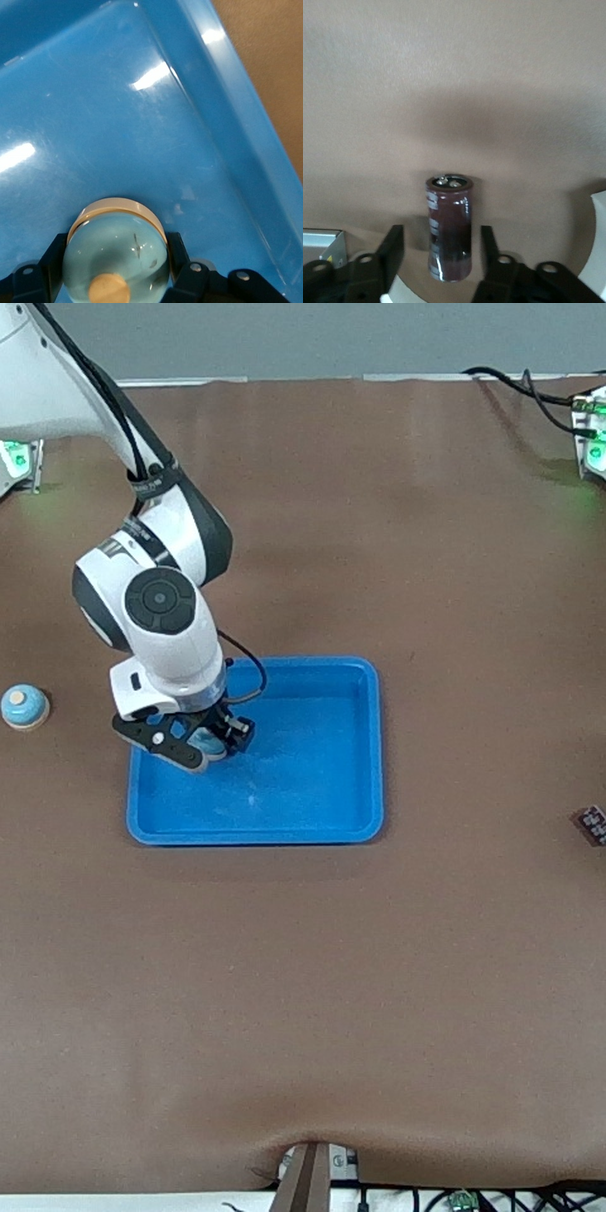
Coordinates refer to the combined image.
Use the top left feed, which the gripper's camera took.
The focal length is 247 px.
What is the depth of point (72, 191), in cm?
15.5
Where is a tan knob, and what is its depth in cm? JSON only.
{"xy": [109, 291], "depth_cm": 11.1}
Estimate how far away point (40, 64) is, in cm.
14.6
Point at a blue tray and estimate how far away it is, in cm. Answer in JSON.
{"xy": [228, 140], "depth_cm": 13.6}
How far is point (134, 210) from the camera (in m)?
0.138
